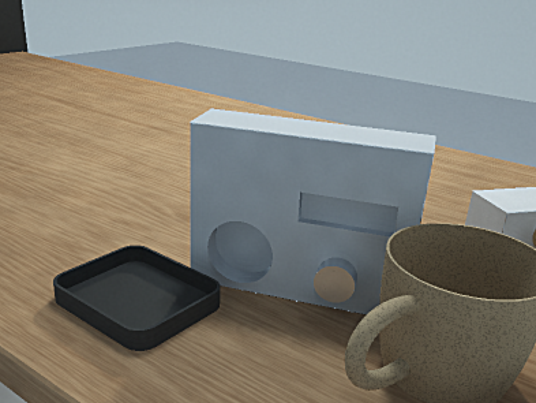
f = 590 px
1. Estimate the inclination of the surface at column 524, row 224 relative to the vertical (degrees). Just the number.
0
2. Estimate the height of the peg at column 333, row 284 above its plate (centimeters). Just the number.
1.2
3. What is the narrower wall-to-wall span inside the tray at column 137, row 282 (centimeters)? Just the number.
7.3
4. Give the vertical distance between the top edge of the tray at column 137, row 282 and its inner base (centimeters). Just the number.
1.2
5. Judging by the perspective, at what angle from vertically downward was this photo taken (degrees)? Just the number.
68
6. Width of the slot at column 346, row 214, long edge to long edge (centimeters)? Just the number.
2.0
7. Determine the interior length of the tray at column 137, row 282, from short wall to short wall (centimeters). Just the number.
8.9
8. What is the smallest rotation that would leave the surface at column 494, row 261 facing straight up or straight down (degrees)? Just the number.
88
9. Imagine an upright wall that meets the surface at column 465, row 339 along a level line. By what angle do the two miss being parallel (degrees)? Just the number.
3
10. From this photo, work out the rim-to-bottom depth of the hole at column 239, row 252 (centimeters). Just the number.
1.6
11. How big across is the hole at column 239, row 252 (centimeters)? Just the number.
4.7
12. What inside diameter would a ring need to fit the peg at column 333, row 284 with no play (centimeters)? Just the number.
2.6
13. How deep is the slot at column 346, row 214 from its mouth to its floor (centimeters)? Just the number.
0.7
